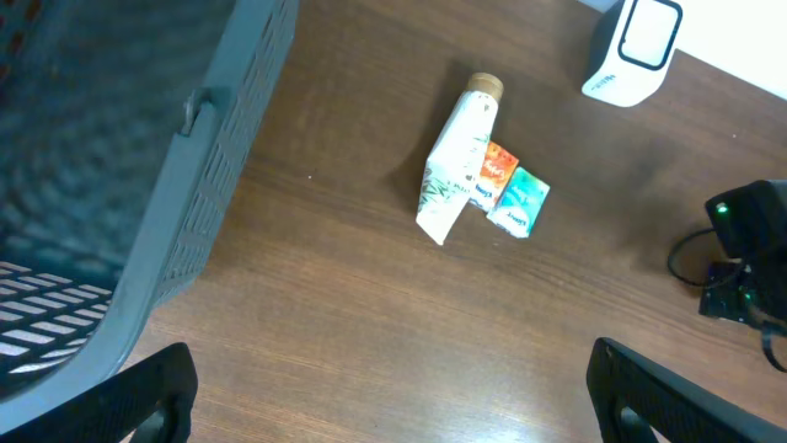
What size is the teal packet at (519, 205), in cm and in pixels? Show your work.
True span ≈ 7.7 cm
Endpoints: (505, 229), (537, 178)
Apparent span = √((537 - 505)² + (229 - 178)²) = 60 px
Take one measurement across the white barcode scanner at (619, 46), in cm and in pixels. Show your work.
True span ≈ 10.5 cm
Endpoints: (591, 40), (670, 59)
Apparent span = √((670 - 591)² + (59 - 40)²) = 81 px
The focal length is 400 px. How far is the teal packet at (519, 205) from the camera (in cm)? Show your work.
Distance = focal length × true span / apparent span = 400 × 7.7 / 60 = 51.3 cm
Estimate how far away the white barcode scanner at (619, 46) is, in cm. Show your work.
Distance = focal length × true span / apparent span = 400 × 10.5 / 81 = 51.9 cm
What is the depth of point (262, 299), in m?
0.44
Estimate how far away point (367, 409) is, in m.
0.45
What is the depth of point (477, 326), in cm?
49.0
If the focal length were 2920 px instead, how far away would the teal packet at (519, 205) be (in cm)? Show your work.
Distance = focal length × true span / apparent span = 2920 × 7.7 / 60 = 374.7 cm
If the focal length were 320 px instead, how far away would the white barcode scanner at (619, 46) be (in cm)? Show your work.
Distance = focal length × true span / apparent span = 320 × 10.5 / 81 = 41.5 cm
